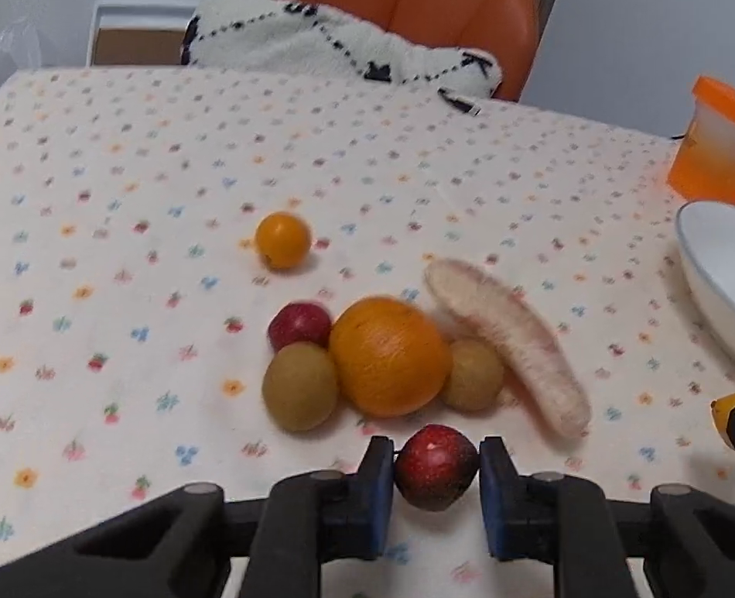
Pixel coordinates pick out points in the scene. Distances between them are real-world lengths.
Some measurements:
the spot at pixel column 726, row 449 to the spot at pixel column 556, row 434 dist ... 4 inches.
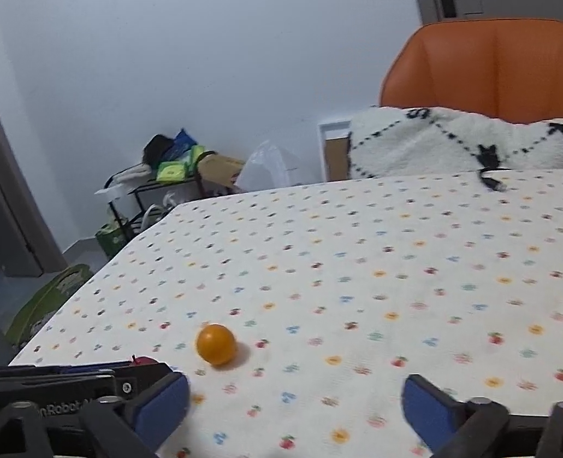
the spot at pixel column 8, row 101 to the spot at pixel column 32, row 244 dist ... 40 inches.
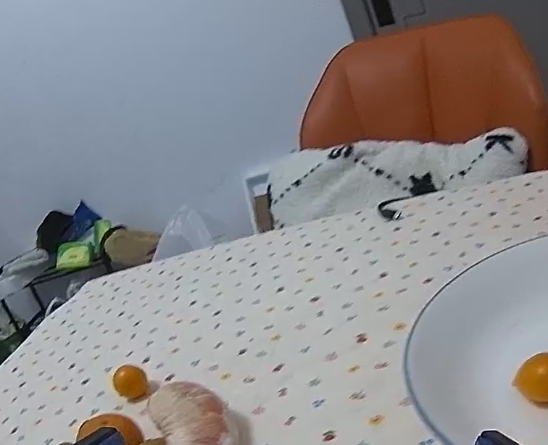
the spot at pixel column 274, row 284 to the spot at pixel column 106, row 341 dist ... 7 inches.
